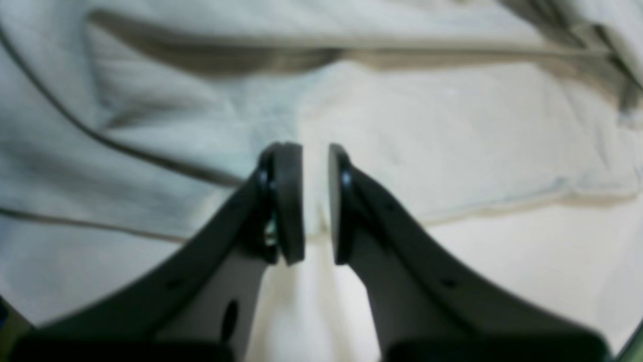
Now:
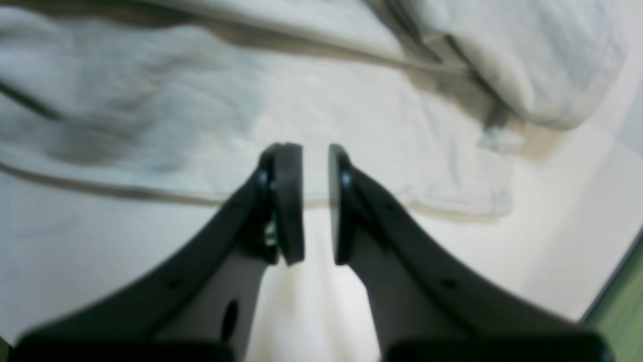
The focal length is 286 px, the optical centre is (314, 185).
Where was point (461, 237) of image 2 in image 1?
[536, 251]
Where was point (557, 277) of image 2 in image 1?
[638, 302]
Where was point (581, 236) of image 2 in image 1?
out of view
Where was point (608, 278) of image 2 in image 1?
out of view
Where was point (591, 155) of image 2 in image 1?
out of view
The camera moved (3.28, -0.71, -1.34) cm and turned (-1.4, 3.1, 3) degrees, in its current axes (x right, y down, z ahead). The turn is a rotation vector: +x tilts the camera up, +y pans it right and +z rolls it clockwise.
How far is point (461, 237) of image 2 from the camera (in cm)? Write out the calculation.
Same point in image 1: (536, 251)
Lens distortion: small
With the camera's turn undone = (536, 251) rotated by (1.4, -3.1, -3) degrees = (514, 230)
Shift in x = 514 - 461 = 53 px
Pixels from centre = 514 - 314 = 200 px
Depth = (focal length * move right - pixels from centre * move ahead) / shift = (286 * 3.28 - 200 * (-1.34)) / 53 = (938.08 - (-268)) / 53 = 1206.08 / 53 = 22.8 cm
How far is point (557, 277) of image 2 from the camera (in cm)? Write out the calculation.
Same point in image 1: (638, 302)
Lens distortion: too large to triangulate
Depth by eye: about 24.7 cm
